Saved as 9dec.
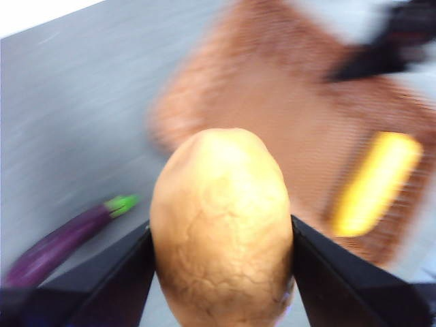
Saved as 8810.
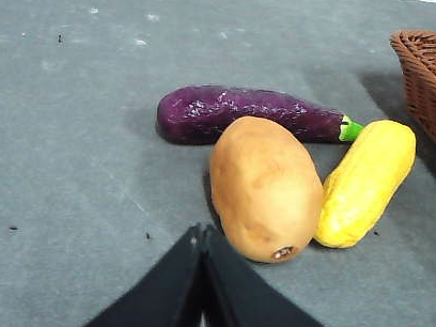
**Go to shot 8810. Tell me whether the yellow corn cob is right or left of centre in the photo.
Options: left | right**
right

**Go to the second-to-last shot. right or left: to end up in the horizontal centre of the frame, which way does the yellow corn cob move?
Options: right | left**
left

